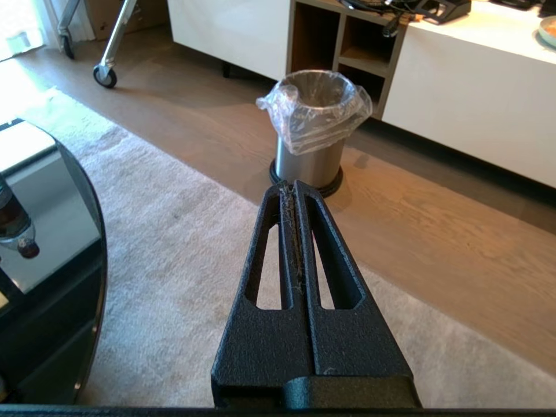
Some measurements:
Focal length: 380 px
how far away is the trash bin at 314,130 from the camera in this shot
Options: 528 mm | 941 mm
941 mm

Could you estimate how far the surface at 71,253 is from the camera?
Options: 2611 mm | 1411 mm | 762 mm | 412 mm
412 mm

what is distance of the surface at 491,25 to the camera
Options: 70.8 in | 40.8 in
40.8 in

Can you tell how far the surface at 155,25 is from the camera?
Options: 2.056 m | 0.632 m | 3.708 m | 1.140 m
2.056 m

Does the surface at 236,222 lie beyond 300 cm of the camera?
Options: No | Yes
No

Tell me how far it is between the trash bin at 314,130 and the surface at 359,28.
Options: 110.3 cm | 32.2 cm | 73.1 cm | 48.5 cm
48.5 cm

